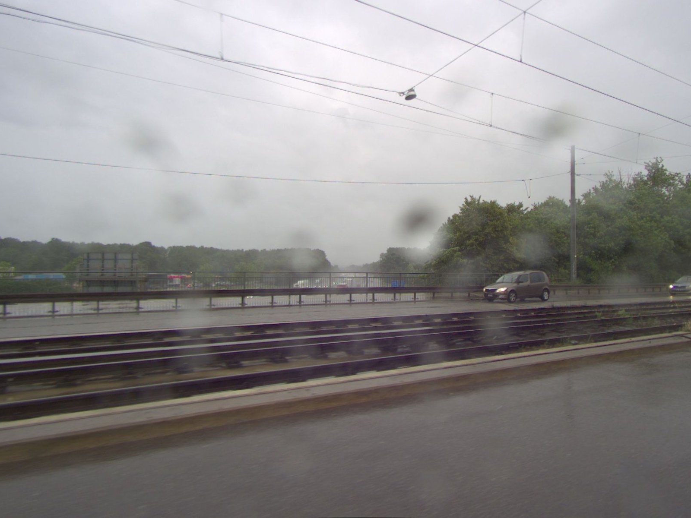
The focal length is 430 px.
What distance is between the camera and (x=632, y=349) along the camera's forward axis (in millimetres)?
7180

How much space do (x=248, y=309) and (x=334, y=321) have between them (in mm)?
5283

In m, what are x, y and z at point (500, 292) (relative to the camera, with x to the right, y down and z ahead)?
(8.25, 1.73, 22.22)

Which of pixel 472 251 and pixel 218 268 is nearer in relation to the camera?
pixel 218 268

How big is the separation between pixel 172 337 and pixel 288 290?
12048 mm

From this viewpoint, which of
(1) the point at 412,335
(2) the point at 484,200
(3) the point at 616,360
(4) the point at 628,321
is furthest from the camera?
(2) the point at 484,200

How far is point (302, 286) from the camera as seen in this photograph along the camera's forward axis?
1973 centimetres

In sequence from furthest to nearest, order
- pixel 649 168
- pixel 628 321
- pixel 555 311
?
pixel 649 168
pixel 555 311
pixel 628 321

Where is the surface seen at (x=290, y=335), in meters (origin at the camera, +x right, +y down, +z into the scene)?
(-1.00, 1.33, 7.76)

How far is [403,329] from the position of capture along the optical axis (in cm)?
887

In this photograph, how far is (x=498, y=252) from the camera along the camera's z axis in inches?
1388

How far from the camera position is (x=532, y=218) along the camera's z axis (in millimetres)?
41431

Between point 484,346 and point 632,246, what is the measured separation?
43.3 meters

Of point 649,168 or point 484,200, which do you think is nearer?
point 484,200

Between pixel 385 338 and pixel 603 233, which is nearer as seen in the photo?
pixel 385 338

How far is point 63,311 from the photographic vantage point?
14906 mm

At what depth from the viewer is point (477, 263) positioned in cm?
3578

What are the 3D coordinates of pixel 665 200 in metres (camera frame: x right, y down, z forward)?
(39.27, -6.93, 50.13)

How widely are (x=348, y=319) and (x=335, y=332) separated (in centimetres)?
275

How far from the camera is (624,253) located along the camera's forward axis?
133 ft

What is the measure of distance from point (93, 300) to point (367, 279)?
1391 centimetres

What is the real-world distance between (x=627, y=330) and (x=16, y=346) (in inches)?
472

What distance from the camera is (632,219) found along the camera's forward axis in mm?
43140
